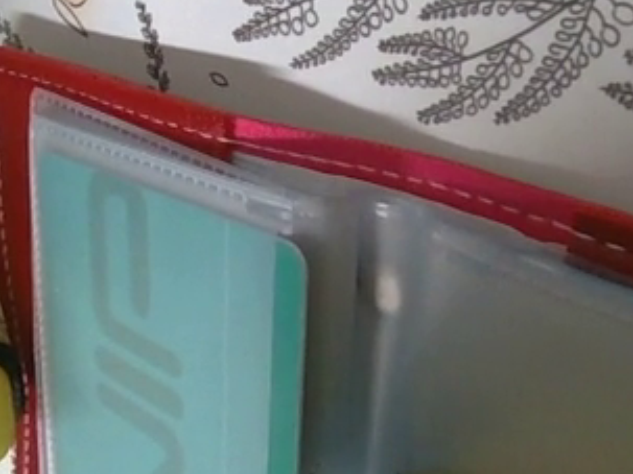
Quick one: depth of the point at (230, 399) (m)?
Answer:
0.108m
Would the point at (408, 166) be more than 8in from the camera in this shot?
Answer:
nope
